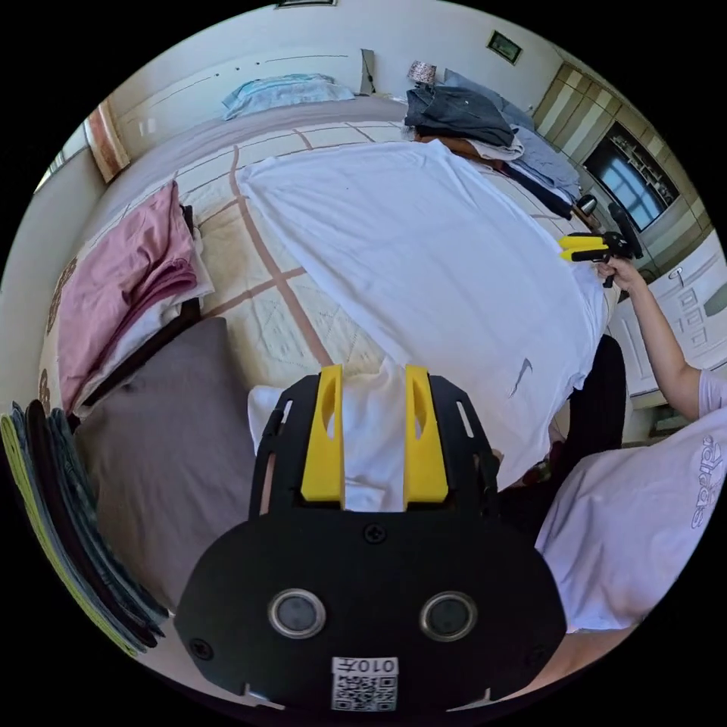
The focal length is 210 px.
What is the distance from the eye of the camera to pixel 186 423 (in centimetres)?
14.1

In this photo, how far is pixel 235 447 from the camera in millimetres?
143

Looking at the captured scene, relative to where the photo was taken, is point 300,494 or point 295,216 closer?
point 300,494

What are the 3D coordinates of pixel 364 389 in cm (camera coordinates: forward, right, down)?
(19.1, -0.1, 1.7)

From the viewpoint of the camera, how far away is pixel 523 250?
0.29m

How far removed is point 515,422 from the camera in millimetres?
214

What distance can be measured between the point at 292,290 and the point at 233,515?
229 mm

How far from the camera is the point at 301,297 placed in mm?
215

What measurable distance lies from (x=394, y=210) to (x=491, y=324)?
8.71 inches

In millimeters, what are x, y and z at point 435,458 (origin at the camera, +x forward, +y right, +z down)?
(70, 25, 32)

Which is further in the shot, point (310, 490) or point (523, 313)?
point (523, 313)

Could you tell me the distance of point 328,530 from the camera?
0.05 m

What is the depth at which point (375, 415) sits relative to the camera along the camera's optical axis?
0.18 metres

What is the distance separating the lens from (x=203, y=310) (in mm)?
204

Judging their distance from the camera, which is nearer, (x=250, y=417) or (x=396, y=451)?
(x=250, y=417)

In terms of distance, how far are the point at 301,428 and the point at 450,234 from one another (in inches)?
13.24

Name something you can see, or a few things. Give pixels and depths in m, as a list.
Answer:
- white short sleeve shirt (424, 250): 0.252 m
- quilted bed (257, 304): 0.210 m

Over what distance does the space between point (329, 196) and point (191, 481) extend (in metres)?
0.41
